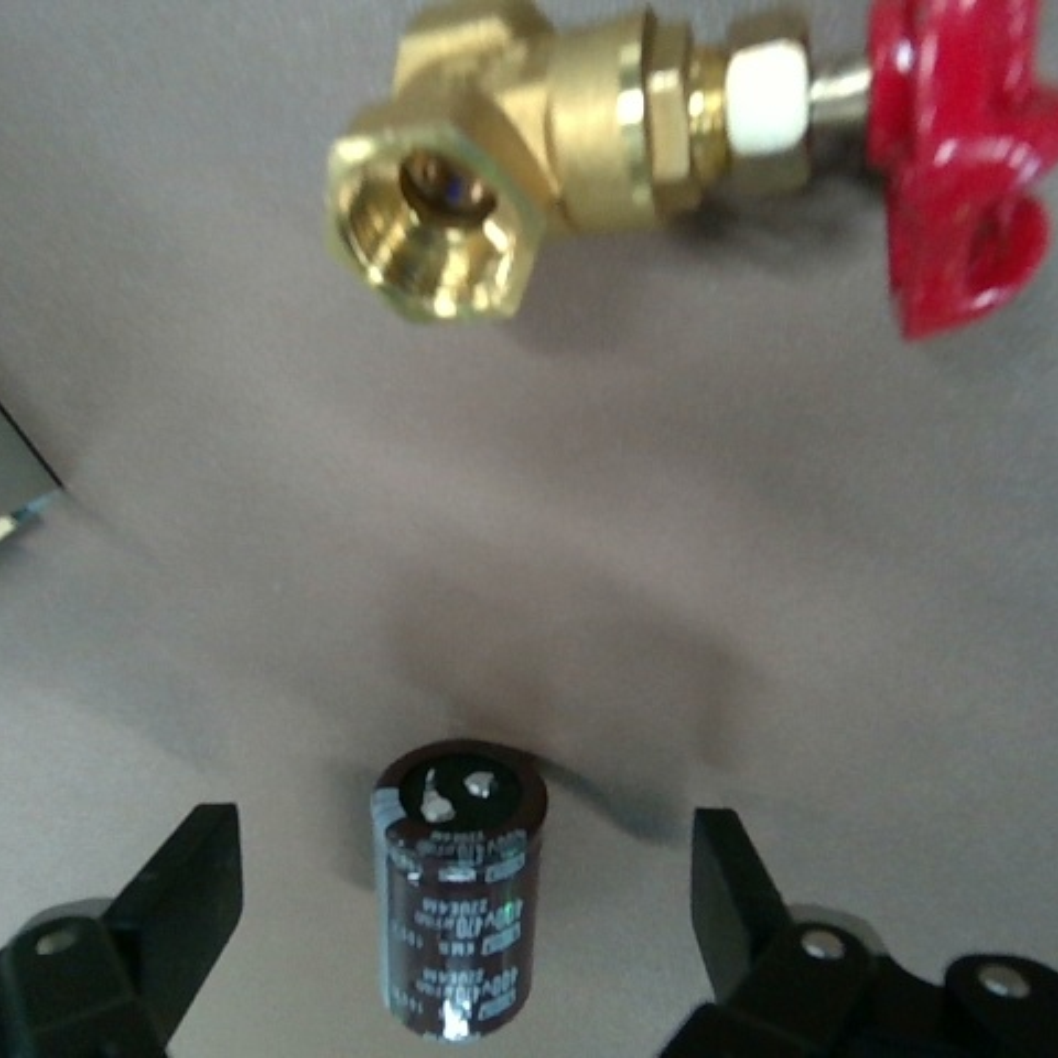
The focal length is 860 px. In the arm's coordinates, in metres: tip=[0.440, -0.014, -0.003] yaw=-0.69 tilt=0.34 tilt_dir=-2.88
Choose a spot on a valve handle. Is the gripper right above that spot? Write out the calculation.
Valve handle: at (964, 126)
Where the gripper would land: (464, 861)
Error right in the picture ≈ 0.059 m
Error up in the picture ≈ 0.122 m
Picture right, in the arm's axes = (cos(yaw), sin(yaw)) = (cos(-0.69), sin(-0.69)) = (0.771, -0.637)
Picture up, in the arm's axes = (-sin(yaw), cos(yaw)) = (0.637, 0.771)
Move = error right × picture right + error up × picture up = 0.059 × (0.771, -0.637) + 0.122 × (0.637, 0.771) = (0.123, 0.056) m
Goal = tip + move = (0.440, -0.014) + (0.123, 0.056) = (0.563, 0.042) m
Distance to move = √(0.123² + 0.056²) = 0.135 m
Lined up (within 0.02 m)? 0.135 ≥ 0.02, so no
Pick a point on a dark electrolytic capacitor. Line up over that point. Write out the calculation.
Dark electrolytic capacitor: at (459, 805)
Where the gripper would land: (464, 861)
Error right in the picture ≈ 0.003 m
Error up in the picture ≈ 0.022 m
Picture right, in the arm's axes = (cos(yaw), sin(yaw)) = (cos(-0.69), sin(-0.69)) = (0.771, -0.637)
Picture up, in the arm's axes = (-sin(yaw), cos(yaw)) = (0.637, 0.771)
Move = error right × picture right + error up × picture up = 0.003 × (0.771, -0.637) + 0.022 × (0.637, 0.771) = (0.016, 0.015) m
Goal = tip + move = (0.440, -0.014) + (0.016, 0.015) = (0.456, 0.001) m
Distance to move = √(0.016² + 0.015²) = 0.022 m
Lined up before moving (within 0.02 m)? 0.022 ≥ 0.02, so no
